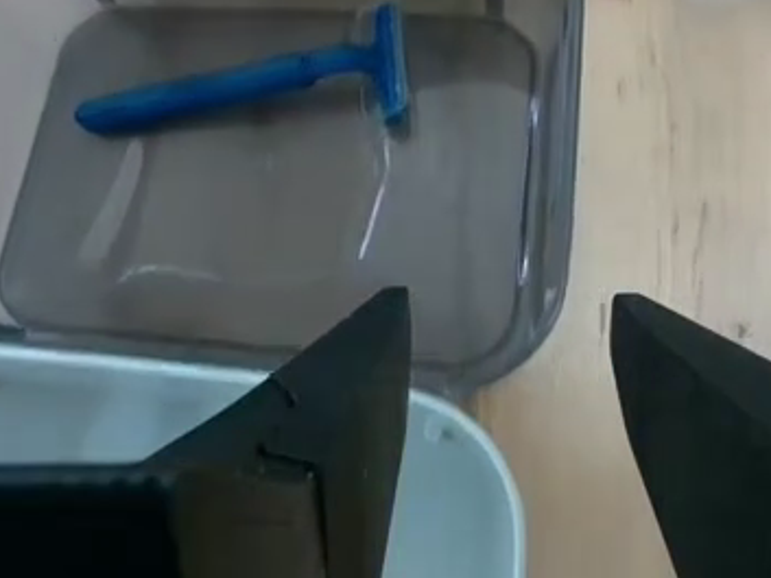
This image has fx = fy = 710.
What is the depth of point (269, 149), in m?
0.24
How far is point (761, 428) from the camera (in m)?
0.07
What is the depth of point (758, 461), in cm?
6.5
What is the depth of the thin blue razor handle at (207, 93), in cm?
24.5
